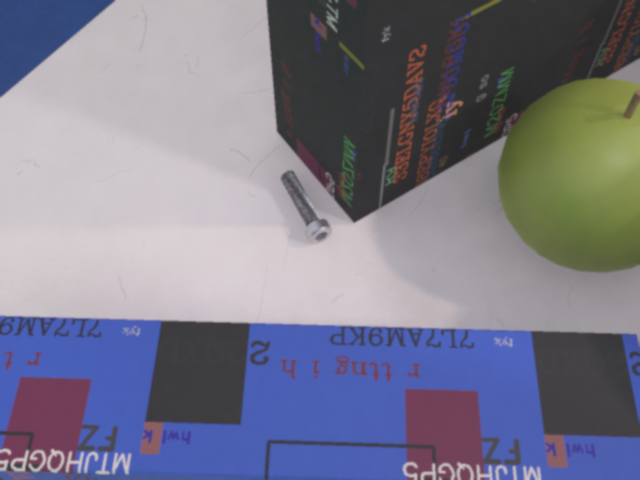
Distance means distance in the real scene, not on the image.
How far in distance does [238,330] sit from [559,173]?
10.7cm

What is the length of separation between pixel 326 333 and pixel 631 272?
0.402 ft

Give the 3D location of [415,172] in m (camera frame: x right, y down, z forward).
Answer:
(0.035, -0.025, 0.276)

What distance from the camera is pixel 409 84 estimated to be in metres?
0.230

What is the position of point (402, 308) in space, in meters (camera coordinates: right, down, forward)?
(0.029, 0.024, 0.259)

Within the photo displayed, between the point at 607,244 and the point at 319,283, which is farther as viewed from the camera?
the point at 319,283

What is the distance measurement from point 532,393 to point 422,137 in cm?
9.8

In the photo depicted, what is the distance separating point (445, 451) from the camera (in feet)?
0.638

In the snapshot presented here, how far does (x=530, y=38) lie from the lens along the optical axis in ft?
0.832

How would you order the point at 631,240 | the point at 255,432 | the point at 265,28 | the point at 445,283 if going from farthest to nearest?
the point at 265,28
the point at 445,283
the point at 631,240
the point at 255,432

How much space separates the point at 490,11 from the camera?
227 mm

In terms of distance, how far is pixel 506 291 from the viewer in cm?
26.3

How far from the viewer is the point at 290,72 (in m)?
0.258

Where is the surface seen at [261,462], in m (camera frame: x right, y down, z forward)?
(-0.015, 0.057, 0.193)

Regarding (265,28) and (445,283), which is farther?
(265,28)

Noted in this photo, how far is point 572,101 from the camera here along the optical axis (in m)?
0.234

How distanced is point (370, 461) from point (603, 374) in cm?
6.9

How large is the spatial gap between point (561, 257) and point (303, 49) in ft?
0.350

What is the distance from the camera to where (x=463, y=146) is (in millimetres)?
284

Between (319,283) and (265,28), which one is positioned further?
(265,28)

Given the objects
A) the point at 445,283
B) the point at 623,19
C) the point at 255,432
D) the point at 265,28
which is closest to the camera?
the point at 255,432

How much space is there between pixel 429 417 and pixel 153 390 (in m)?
0.075

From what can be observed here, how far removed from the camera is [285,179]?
11.07 inches
